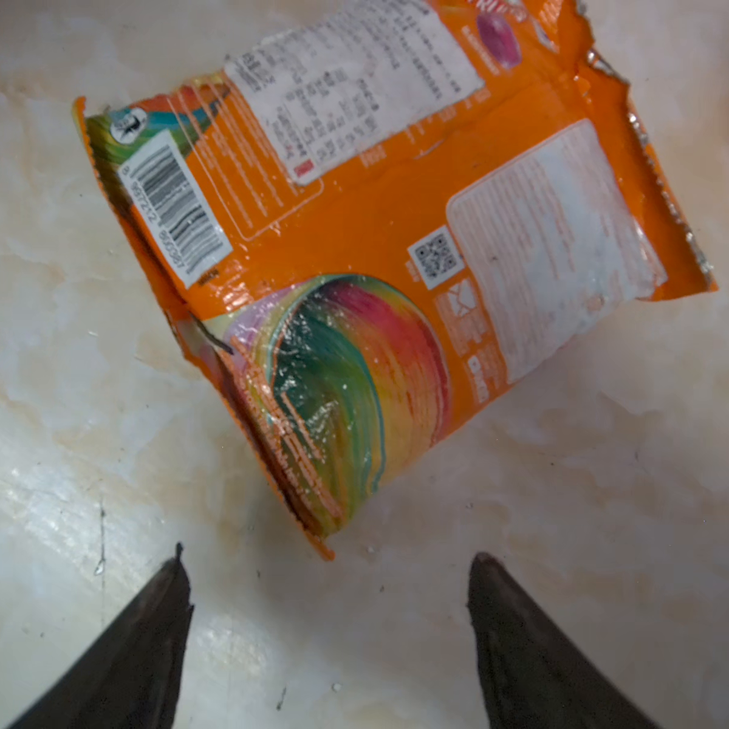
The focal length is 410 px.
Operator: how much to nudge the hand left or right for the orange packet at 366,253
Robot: I'd say 1 cm to the right.
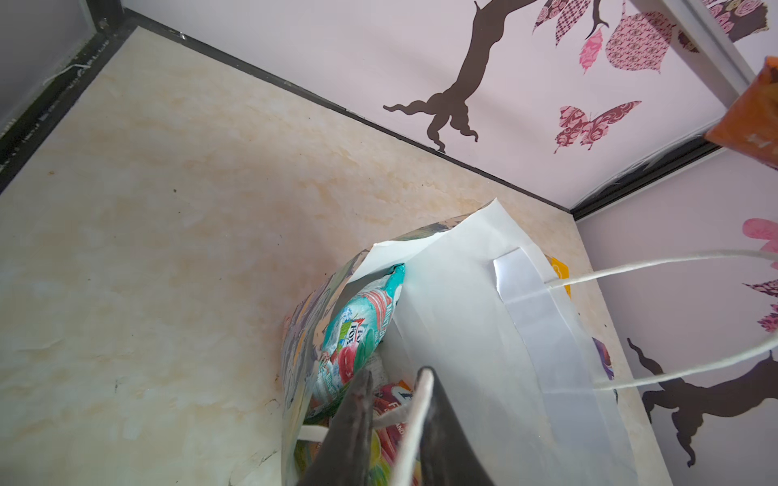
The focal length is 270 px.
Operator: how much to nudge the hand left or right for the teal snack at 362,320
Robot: I'd say 3 cm to the left.
